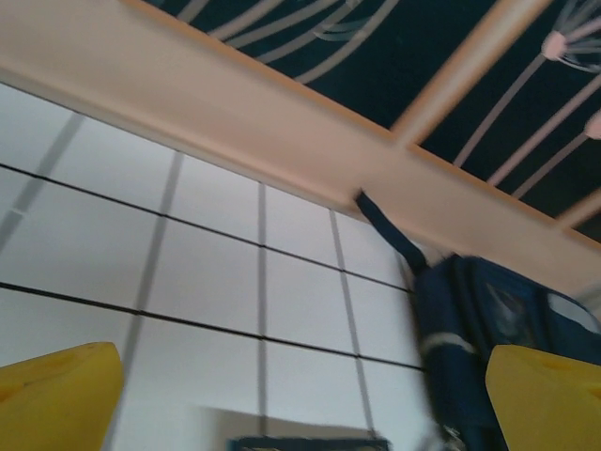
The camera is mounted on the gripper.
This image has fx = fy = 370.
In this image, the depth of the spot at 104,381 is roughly 8.7 centimetres.
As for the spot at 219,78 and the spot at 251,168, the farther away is the spot at 251,168.
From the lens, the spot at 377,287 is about 42.9 centimetres away.
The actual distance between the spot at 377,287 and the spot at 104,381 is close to 36.9 centimetres.
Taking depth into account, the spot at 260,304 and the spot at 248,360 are 5.4 centimetres apart.
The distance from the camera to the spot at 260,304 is 33.0 centimetres.
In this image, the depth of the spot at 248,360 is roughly 29.0 centimetres.
